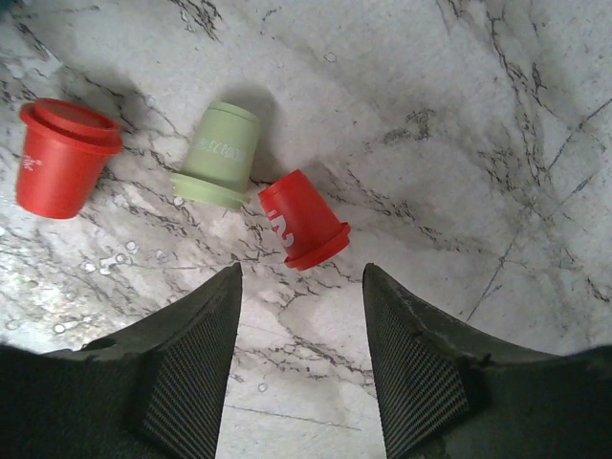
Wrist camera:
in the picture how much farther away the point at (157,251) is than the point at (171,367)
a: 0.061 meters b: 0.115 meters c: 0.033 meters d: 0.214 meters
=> b
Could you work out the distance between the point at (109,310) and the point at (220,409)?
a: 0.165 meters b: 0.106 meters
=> b
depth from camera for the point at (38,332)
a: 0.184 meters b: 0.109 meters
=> a
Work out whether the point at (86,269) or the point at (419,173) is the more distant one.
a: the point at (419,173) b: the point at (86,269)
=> a
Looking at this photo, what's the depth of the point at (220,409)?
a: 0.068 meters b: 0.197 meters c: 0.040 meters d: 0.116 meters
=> d
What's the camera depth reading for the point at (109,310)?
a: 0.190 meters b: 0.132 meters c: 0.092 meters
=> a
